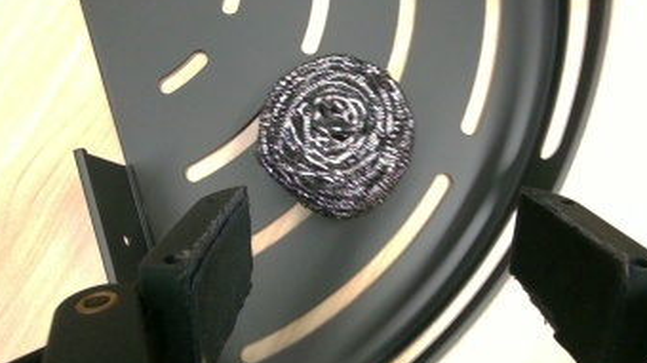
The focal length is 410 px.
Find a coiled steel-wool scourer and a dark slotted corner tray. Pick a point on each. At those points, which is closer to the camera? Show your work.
Coiled steel-wool scourer: pixel (335, 116), depth: about 14.3 cm
Dark slotted corner tray: pixel (156, 21), depth: about 18.6 cm
Comparison: 14.3 < 18.6
Closer to the camera: coiled steel-wool scourer
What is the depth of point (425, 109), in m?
0.186
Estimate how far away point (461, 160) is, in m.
0.185
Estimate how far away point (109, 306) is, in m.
0.063
